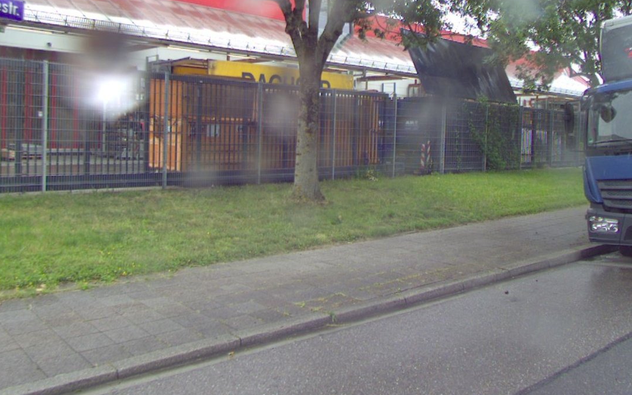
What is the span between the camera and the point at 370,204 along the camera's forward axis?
11.7m

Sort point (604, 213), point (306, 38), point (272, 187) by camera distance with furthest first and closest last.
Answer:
point (272, 187)
point (306, 38)
point (604, 213)

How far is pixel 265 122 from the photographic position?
14.9 meters

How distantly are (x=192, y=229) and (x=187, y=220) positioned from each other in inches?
27.4

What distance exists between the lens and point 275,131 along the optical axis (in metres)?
15.1

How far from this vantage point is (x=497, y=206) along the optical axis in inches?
484

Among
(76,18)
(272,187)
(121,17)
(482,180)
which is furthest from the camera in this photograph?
(121,17)

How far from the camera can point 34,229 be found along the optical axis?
7455 millimetres

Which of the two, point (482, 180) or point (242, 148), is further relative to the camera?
point (482, 180)

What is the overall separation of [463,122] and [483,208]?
329 inches

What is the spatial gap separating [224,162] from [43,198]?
17.6 feet

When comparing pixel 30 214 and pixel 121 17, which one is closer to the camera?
pixel 30 214

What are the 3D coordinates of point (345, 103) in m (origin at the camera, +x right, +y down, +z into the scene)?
(0.84, -2.57, 16.39)

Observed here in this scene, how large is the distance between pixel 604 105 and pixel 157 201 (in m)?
7.56

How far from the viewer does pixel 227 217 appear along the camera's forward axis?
30.8 feet

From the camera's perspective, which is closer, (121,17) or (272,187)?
(272,187)

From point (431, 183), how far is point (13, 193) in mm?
9995

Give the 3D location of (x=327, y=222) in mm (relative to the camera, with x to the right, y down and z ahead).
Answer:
(173, 378, 9468)

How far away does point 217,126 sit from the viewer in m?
14.1

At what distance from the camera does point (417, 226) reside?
394 inches

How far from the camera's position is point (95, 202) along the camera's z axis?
9941mm

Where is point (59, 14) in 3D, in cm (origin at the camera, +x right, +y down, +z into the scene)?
(-908, -620, 1953)

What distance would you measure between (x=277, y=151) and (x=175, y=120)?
2914 mm
